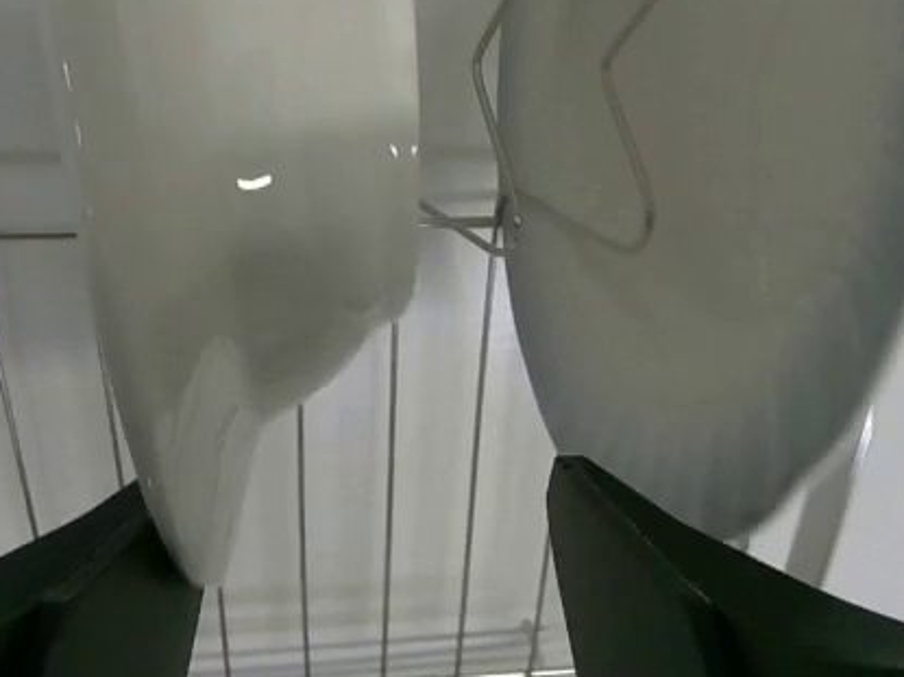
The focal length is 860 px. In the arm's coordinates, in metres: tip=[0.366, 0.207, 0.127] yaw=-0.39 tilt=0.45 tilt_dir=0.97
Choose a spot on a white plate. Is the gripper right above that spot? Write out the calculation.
White plate: at (793, 83)
Spot straight below the gripper: (333, 240)
Gap right in the image ≈ 0.065 m
Gap up in the image ≈ 0.063 m
Image right, in the arm's axes = (cos(yaw), sin(yaw)) = (cos(-0.39), sin(-0.39)) = (0.925, -0.380)
Image up, in the arm's axes = (-sin(yaw), cos(yaw)) = (0.380, 0.925)
Move = gap right × image right + gap up × image up = 0.065 × (0.925, -0.380) + 0.063 × (0.380, 0.925) = (0.084, 0.034) m
Goal = tip + move = (0.366, 0.207) + (0.084, 0.034) = (0.450, 0.241) m
Length of the move = √(0.084² + 0.034²) = 0.091 m
Lined up (within 0.02 m)? 0.091 ≥ 0.02, so no
